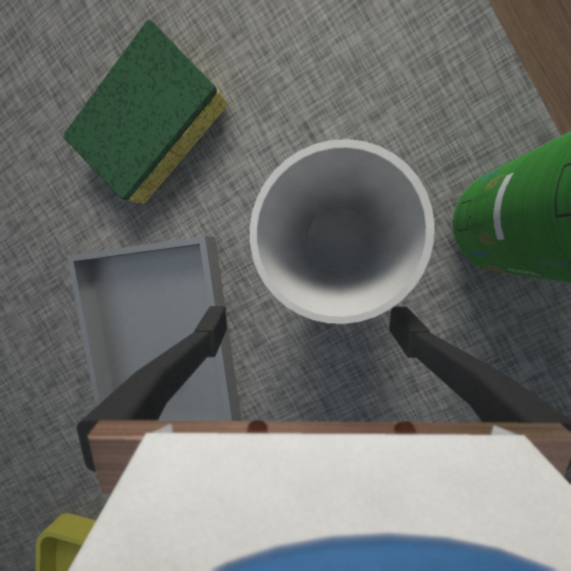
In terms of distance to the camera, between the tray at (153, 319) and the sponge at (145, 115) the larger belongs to the tray.
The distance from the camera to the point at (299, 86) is 21.9 cm.
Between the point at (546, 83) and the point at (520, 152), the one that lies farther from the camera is the point at (546, 83).
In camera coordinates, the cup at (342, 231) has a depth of 22.2 cm.
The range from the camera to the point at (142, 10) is 23.1 cm.
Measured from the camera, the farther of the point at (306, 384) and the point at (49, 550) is the point at (49, 550).
